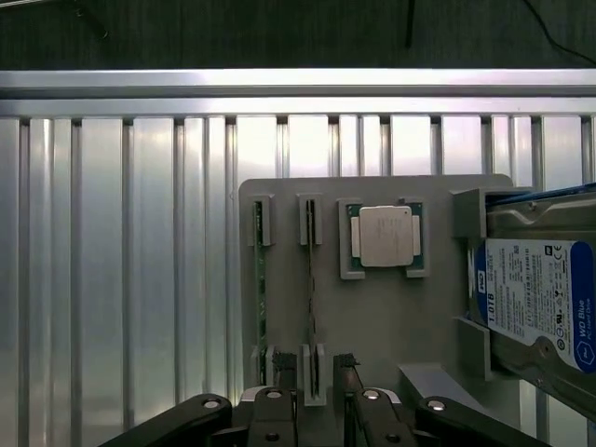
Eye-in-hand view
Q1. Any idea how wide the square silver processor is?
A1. It measures about 38 millimeters.

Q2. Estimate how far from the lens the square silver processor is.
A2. The square silver processor sits about 261 millimeters away.

